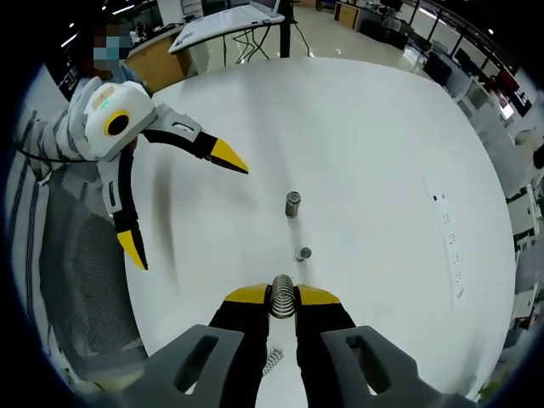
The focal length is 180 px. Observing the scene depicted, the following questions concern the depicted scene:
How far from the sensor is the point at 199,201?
0.247 m

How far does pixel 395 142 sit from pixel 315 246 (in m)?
0.269

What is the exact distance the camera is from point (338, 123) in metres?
0.298

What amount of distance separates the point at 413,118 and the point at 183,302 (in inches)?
24.07

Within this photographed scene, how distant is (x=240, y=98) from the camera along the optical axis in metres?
0.320

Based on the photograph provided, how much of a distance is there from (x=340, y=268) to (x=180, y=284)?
0.727 ft

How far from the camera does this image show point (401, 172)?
26.9 centimetres

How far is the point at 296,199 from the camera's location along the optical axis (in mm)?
188

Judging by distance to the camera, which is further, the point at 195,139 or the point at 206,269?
the point at 206,269

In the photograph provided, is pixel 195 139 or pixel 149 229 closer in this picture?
pixel 195 139

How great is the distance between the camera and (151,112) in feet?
0.414

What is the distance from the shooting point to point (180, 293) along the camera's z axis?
0.204m

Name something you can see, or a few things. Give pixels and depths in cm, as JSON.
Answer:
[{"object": "held spring", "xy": [282, 296], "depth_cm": 10.2}]

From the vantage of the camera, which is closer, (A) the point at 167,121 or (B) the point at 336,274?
(A) the point at 167,121

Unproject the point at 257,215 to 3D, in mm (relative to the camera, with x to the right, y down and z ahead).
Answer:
(-31, 11, 242)

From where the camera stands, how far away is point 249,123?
0.294 m

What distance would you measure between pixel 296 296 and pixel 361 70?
59.5cm

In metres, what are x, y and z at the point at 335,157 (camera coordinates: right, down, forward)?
(0.089, -0.081, 0.273)
